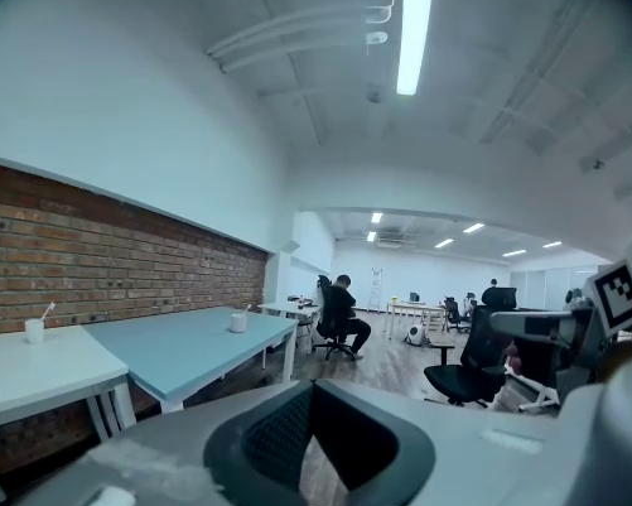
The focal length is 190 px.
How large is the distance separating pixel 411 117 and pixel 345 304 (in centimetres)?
254.4

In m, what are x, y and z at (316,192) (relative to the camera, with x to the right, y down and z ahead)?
(0.005, -0.839, 2.624)

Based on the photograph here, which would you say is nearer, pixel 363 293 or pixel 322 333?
pixel 322 333

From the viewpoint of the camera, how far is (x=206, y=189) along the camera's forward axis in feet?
4.15

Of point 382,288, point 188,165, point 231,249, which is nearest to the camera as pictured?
point 188,165

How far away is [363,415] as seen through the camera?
6.0 centimetres

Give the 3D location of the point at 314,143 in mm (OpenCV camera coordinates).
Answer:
(-3, -1621, 2681)

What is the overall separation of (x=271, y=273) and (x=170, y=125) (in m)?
1.93

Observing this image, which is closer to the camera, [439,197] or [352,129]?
[439,197]

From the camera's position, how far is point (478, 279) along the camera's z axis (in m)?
4.93

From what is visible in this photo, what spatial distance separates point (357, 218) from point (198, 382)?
5.23 metres

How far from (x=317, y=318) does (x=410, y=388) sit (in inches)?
65.56

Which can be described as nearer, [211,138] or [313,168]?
[211,138]

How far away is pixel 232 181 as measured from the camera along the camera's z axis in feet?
5.08

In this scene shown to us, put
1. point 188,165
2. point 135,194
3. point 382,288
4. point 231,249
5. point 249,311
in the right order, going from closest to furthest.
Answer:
point 135,194
point 188,165
point 231,249
point 249,311
point 382,288

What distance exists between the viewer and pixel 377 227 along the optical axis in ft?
18.52

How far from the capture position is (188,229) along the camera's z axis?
125.9 cm

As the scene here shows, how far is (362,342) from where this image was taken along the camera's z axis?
2439 millimetres

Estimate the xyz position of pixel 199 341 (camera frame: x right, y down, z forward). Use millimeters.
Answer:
(-534, 395, 725)

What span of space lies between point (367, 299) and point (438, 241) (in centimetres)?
282.3

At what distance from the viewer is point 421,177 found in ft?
7.63

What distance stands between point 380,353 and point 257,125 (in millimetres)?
3465

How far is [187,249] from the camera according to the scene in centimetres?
125.3
